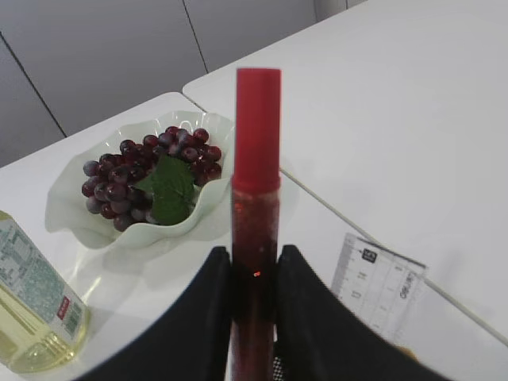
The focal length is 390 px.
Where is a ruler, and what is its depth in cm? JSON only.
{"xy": [376, 282], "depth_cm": 14.8}
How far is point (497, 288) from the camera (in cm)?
27.6
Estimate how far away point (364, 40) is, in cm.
68.0
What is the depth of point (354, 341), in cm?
7.1
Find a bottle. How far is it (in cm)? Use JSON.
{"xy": [256, 178], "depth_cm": 10.6}
